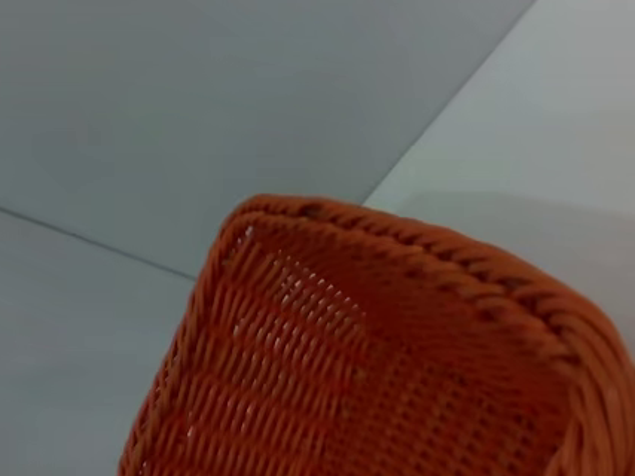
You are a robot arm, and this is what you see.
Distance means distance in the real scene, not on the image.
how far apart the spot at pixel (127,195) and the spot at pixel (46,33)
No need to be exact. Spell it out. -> Twelve centimetres.
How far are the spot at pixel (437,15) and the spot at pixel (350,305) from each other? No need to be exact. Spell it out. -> Sixteen centimetres.
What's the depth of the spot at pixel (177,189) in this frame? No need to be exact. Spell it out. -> Fifty-three centimetres.
